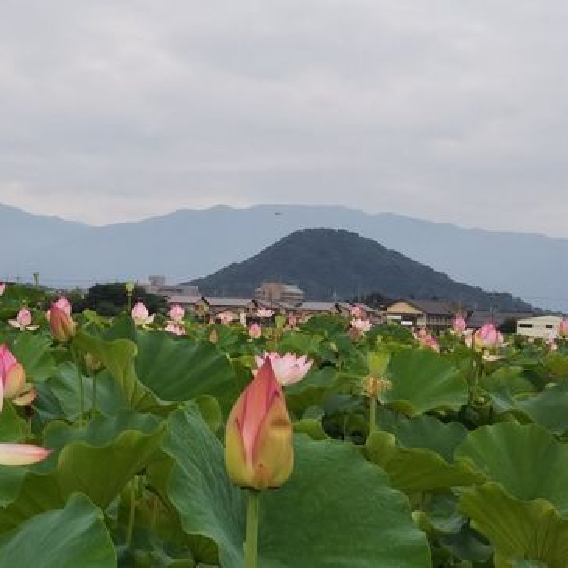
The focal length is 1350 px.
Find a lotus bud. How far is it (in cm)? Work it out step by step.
Location: (260, 434)
Edges: (255, 489), (266, 361)
Apparent span = √((266 - 255)² + (489 - 361)²) = 128 px
Physical span ≈ 13.4 cm
Depth = focal length × physical span / apparent span = 1350 × 13.4 / 128 = 141.3 cm
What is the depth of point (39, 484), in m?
1.481
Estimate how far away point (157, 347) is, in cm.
171.3
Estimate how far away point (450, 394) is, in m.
1.840
